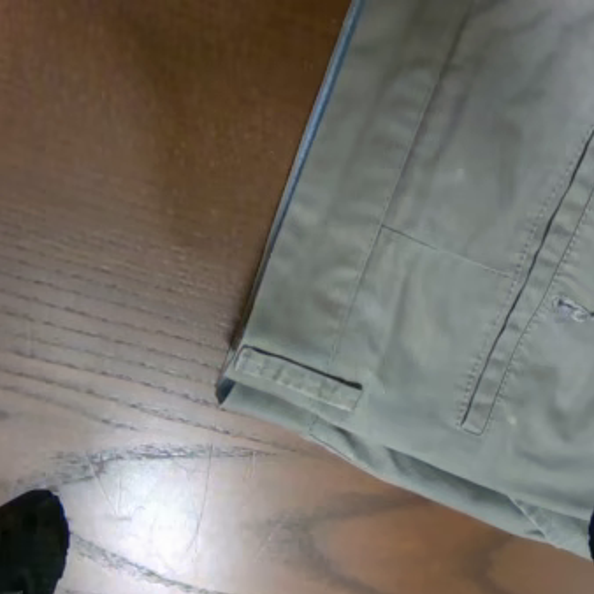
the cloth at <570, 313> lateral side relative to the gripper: Right.
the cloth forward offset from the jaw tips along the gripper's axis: 15.1 cm.
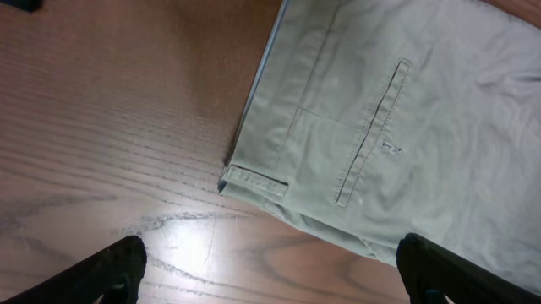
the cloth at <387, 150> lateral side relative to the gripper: Right.
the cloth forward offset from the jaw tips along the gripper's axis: 15.1 cm.
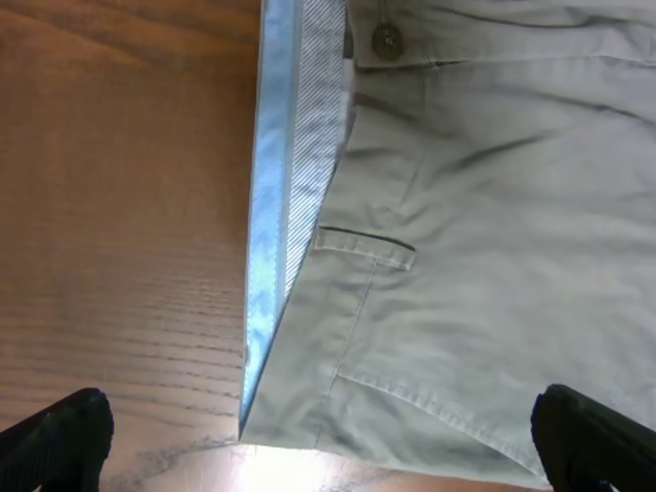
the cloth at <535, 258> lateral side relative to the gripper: Right.
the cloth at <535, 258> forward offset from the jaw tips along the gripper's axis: 12.9 cm.
